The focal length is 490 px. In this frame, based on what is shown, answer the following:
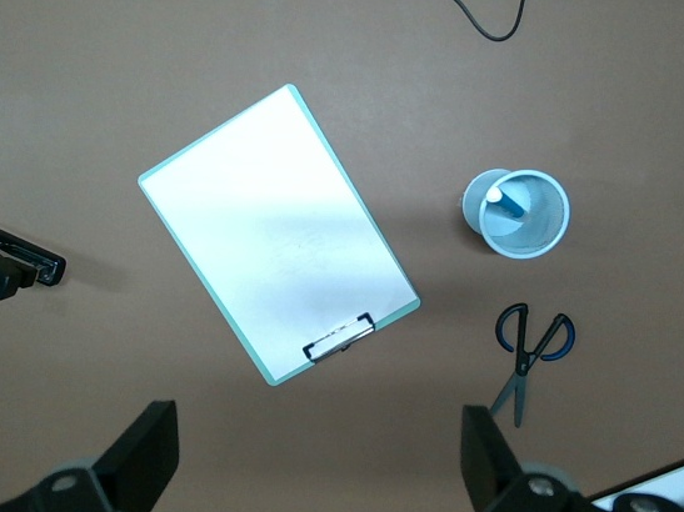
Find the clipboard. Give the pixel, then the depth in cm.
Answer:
(276,232), 59.2 cm

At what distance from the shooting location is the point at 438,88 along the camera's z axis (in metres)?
0.551

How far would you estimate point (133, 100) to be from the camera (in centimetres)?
57.3

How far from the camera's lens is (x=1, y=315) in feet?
2.082

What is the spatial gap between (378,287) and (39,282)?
1.408 ft

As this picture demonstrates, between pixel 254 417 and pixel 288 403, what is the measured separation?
0.162 ft

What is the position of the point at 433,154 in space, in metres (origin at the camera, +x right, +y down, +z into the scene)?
(0.108, -0.120, 0.565)

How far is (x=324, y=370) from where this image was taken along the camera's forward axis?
0.624 meters

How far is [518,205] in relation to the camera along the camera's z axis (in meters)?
0.518

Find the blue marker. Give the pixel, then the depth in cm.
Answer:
(512, 202), 49.7 cm

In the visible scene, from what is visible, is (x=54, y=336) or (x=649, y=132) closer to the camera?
(x=649, y=132)

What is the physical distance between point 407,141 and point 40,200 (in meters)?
0.456

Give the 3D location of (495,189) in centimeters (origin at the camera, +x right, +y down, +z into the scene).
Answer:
(14.7, -6.4, 45.6)

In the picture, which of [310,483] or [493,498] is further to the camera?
[310,483]

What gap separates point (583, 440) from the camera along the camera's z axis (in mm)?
621

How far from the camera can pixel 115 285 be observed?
0.618m

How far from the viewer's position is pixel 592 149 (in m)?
0.553

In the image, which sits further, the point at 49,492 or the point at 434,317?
the point at 434,317

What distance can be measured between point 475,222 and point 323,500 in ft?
1.398
